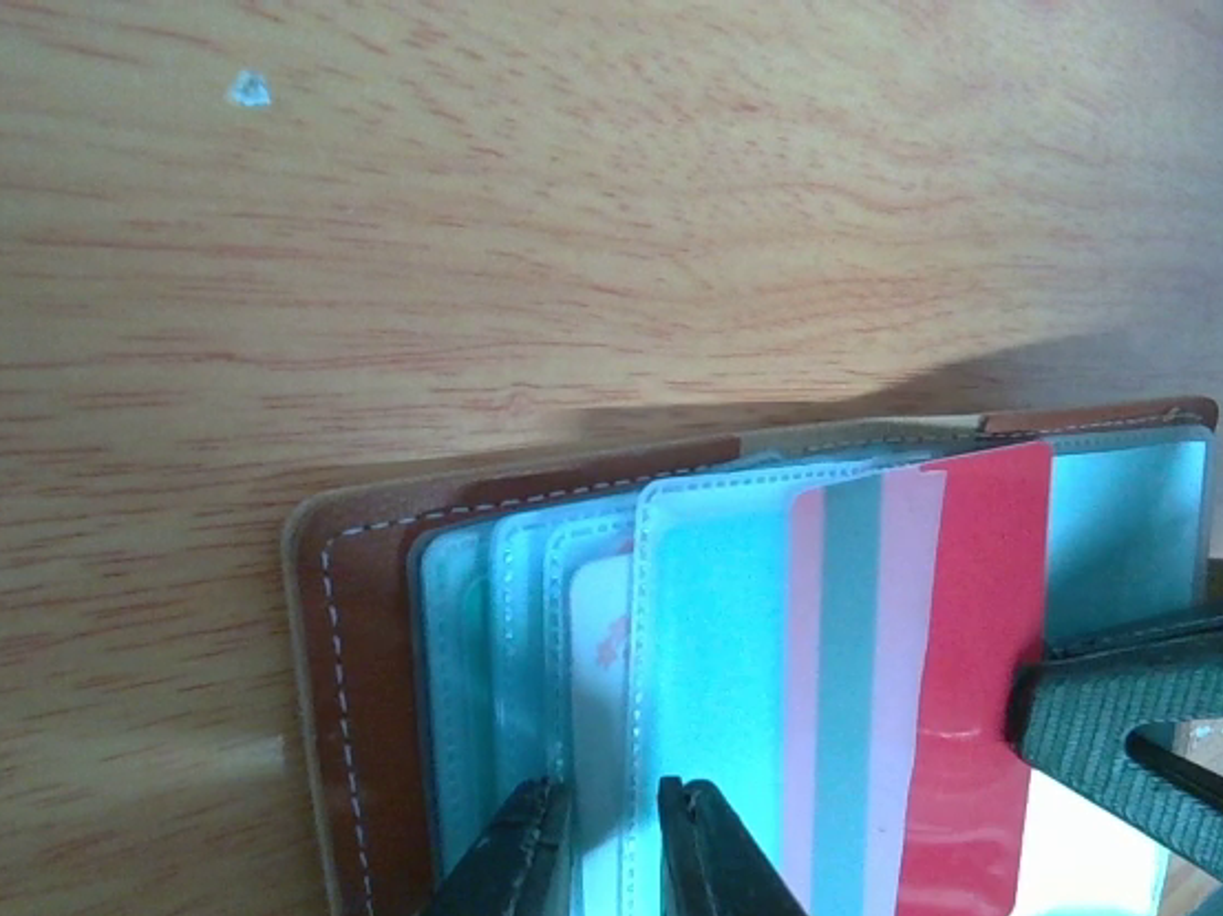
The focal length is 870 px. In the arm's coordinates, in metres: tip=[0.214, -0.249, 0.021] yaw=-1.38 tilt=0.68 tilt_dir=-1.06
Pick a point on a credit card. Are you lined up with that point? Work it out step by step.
Credit card: at (948, 707)
Where the gripper would land if it went straight down: (606, 822)
Offset right in the image: about 0.060 m
Offset up in the image: about -0.001 m
Image right, in the arm's axes = (cos(yaw), sin(yaw)) = (cos(-1.38), sin(-1.38)) = (0.190, -0.982)
Image up, in the arm's axes = (-sin(yaw), cos(yaw)) = (0.982, 0.190)
Move = offset right * image right + offset up * image up = 0.060 * (0.190, -0.982) + (-0.001) * (0.982, 0.190) = (0.010, -0.059) m
Goal = tip + move = (0.214, -0.249) + (0.010, -0.059) = (0.224, -0.308) m
Distance to move = sqrt(0.010^2 + (-0.059)^2) = 0.060 m
Lined up (within 0.02 m)? 0.060 >= 0.02, so no
